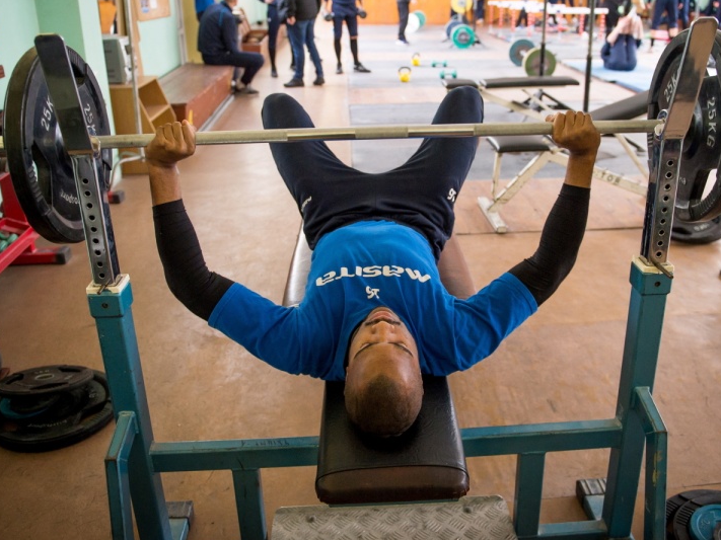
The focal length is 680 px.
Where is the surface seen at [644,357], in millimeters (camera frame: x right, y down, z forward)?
(599, 184, 1414)

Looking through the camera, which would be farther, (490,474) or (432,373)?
(490,474)

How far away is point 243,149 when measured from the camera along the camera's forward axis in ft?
16.8

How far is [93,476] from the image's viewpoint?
185cm

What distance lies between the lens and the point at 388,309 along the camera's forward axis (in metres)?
1.42

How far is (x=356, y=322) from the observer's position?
1.42 metres

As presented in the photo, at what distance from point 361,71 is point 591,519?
715 cm

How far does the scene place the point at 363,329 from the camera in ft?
4.39

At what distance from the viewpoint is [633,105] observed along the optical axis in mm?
3295

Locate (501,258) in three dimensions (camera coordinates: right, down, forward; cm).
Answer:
(63, -5, 303)

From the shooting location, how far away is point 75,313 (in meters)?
2.69

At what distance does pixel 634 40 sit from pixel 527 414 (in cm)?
670

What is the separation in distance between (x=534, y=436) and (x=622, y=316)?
4.16 ft

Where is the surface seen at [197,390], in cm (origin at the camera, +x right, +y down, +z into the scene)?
(-52, 38, 220)

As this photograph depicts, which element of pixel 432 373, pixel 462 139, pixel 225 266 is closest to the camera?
pixel 432 373

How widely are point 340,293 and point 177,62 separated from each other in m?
6.40

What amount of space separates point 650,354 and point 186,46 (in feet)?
23.2

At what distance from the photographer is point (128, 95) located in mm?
4250

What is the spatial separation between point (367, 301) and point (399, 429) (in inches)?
12.9

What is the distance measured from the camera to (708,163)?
1.36 metres

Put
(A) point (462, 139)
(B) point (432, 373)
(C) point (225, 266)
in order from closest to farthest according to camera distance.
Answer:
(B) point (432, 373), (A) point (462, 139), (C) point (225, 266)

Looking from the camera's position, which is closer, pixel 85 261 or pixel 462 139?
pixel 462 139
